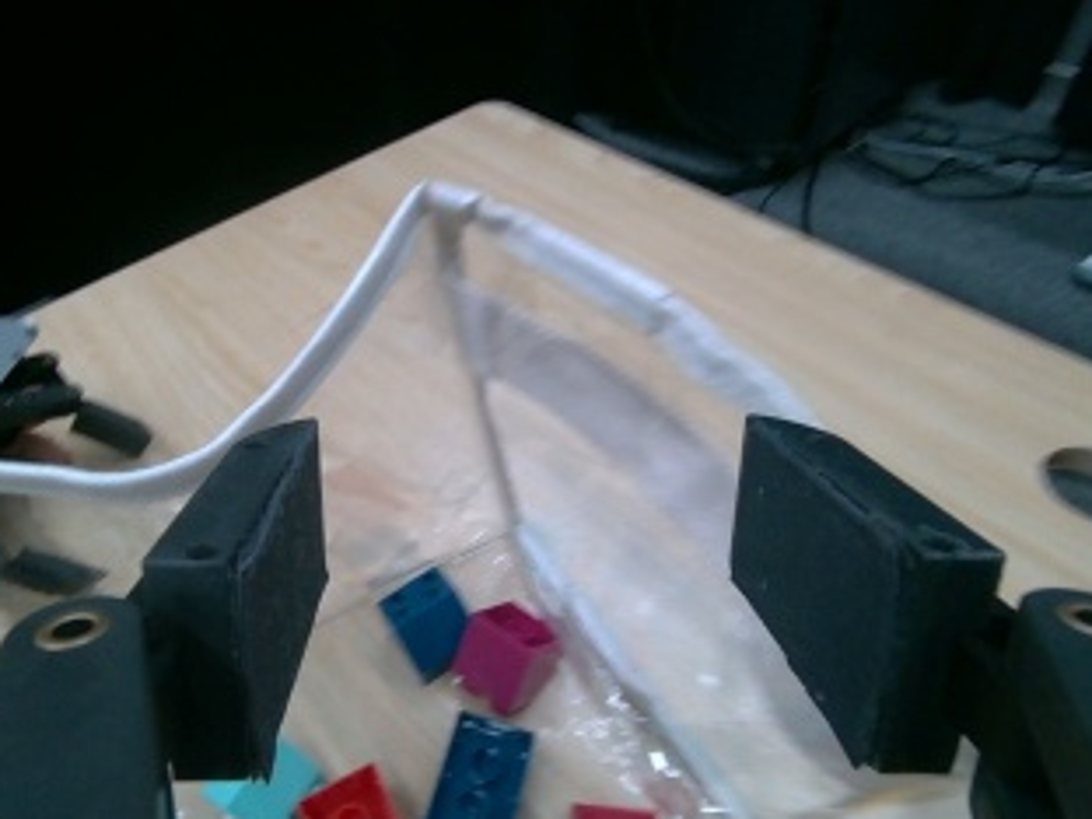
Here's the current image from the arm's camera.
is there a magenta brick here
Yes or no?
Answer: yes
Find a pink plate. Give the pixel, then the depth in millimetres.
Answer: not visible
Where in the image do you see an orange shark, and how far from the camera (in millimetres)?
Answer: no orange shark in view
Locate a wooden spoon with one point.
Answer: wooden spoon not visible
Is there a blue brick in this image? Yes or no?
Answer: yes
